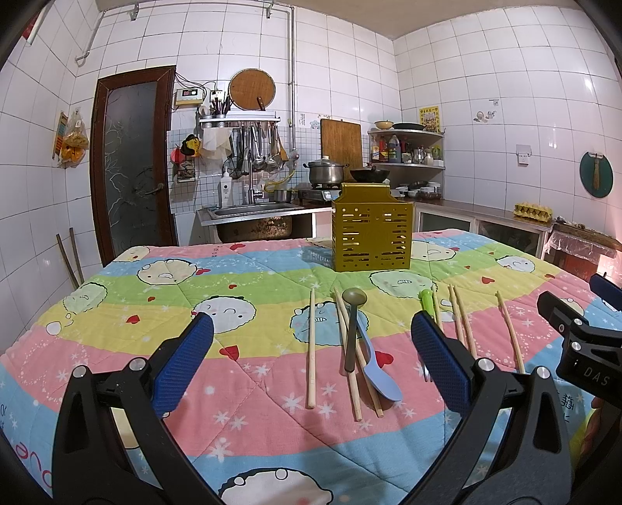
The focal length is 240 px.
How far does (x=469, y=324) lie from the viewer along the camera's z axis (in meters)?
0.249

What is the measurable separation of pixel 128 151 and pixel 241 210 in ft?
3.205

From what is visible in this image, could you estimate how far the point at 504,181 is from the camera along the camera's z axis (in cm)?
146.1

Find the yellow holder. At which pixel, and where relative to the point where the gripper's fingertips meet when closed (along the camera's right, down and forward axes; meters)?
[371,237], offset (0.112, -0.054, 0.306)

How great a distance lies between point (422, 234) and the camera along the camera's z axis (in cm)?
65.6

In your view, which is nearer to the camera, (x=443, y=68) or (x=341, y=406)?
(x=341, y=406)

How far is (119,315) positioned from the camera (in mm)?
264

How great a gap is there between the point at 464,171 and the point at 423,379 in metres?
2.225

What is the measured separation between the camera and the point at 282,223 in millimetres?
1358

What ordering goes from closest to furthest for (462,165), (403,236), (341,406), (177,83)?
(341,406) < (403,236) < (177,83) < (462,165)

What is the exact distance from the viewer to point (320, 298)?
0.351 m

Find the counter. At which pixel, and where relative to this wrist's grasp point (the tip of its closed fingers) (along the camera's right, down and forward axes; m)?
(116, 310), offset (-0.302, 0.064, 0.143)

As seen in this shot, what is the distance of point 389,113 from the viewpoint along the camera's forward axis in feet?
7.139

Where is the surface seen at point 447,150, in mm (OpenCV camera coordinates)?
(1304, -924, 1890)

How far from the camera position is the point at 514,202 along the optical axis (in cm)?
141.6

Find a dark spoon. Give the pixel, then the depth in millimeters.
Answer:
[353, 326], 265 millimeters

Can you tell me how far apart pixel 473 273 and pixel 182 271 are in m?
0.577

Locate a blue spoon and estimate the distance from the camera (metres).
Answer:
[373, 364], 0.197 metres

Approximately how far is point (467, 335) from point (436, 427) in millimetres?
141

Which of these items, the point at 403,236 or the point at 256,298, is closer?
the point at 256,298

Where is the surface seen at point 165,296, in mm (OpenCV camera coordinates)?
(-239, 80, 338)
